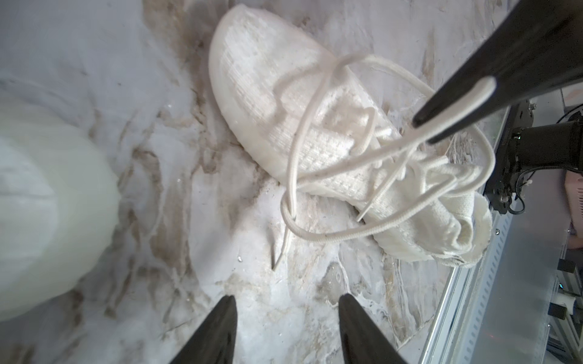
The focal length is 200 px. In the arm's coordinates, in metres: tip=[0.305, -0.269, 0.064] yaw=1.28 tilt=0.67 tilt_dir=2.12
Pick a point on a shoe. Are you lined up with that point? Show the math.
Shoe: pixel (306, 122)
Where the gripper would land if lowered straight down: (253, 269)
Error right in the picture ≈ 0.014 m
Error up in the picture ≈ 0.083 m
Picture right, in the arm's axes = (cos(yaw), sin(yaw)) = (cos(1.28), sin(1.28)) = (0.287, 0.958)
Picture up, in the arm's axes = (-sin(yaw), cos(yaw)) = (-0.958, 0.287)
Move = error right × picture right + error up × picture up = 0.014 × (0.287, 0.958) + 0.083 × (-0.958, 0.287) = (-0.075, 0.037) m
New position = tip + move = (0.305, -0.269) + (-0.075, 0.037) = (0.230, -0.232) m
Length of the move = √((-0.075)² + 0.037²) = 0.084 m
Lined up (within 0.02 m)? 0.084 ≥ 0.02, so no
